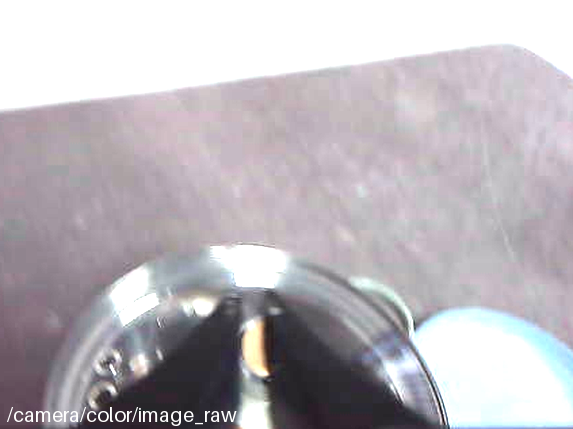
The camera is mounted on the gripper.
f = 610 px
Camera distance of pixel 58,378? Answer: ~364 millimetres
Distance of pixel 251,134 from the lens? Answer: ~789 millimetres
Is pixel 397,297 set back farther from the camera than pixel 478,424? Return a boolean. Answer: true
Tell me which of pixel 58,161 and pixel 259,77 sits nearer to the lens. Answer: pixel 58,161
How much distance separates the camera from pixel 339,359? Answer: ~99 millimetres
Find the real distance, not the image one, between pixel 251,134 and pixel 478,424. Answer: ~426 millimetres
